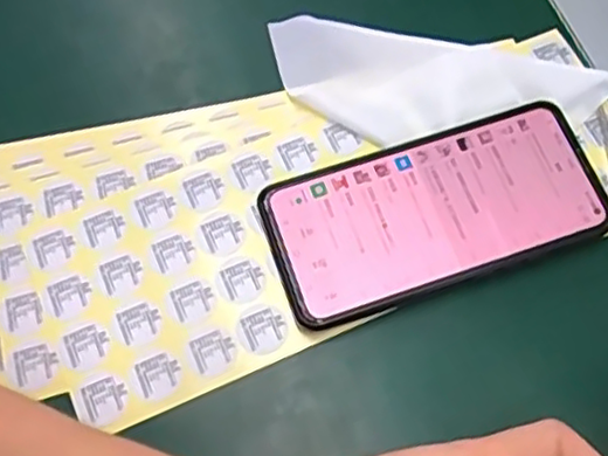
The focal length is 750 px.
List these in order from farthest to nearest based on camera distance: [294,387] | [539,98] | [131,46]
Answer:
1. [131,46]
2. [539,98]
3. [294,387]

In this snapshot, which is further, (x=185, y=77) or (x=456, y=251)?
(x=185, y=77)

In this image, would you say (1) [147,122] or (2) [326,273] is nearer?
(2) [326,273]

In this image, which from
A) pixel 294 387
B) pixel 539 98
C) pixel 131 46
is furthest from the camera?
pixel 131 46

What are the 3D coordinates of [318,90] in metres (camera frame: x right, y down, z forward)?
(0.008, -0.074, 0.403)

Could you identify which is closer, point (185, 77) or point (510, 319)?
point (510, 319)

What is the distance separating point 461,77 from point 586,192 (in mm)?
89

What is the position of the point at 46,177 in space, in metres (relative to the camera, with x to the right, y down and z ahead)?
(-0.130, -0.026, 0.385)

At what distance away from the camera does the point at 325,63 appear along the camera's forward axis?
41.0cm

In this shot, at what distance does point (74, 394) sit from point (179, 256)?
0.08 metres

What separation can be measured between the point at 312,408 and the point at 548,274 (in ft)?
0.43

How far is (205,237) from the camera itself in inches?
14.49

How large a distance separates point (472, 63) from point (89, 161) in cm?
20.7

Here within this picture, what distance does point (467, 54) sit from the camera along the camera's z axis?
15.79 inches

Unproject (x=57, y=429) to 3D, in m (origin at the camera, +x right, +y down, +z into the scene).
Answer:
(-0.092, 0.075, 0.284)

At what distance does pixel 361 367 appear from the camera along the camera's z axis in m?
0.34

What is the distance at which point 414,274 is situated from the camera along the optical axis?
1.125ft

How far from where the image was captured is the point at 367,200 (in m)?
0.36

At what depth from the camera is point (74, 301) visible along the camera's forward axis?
0.35 metres

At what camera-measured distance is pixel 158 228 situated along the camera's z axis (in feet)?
1.21

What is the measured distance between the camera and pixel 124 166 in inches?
15.15

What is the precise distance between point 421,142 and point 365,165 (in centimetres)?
3.1

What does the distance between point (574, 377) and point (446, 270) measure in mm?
78
